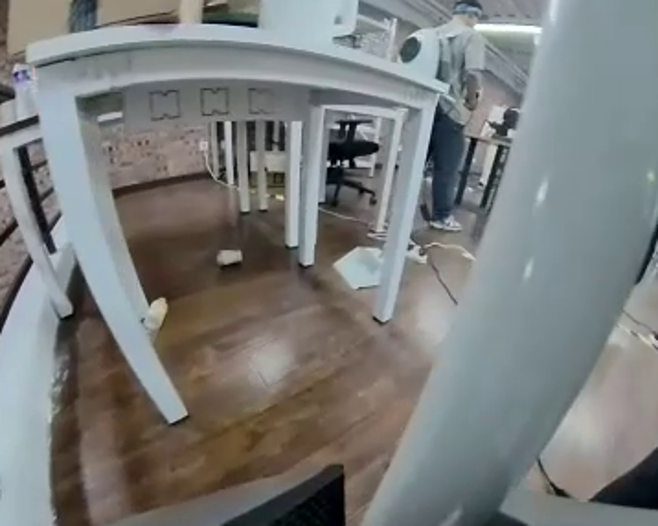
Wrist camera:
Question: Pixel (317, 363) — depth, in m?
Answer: 0.792 meters

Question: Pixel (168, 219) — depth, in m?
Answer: 1.928 meters

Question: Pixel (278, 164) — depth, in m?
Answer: 2.753 meters

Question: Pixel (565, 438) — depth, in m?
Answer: 0.534 meters

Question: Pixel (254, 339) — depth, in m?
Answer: 0.875 meters

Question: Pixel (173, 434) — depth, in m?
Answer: 0.556 meters

